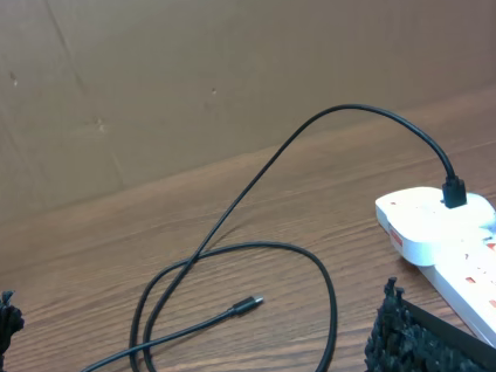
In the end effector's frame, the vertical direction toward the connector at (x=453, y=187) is down.
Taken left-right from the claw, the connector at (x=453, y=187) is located 18.9 cm right.
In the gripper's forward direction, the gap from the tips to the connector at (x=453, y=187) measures 17.6 cm.
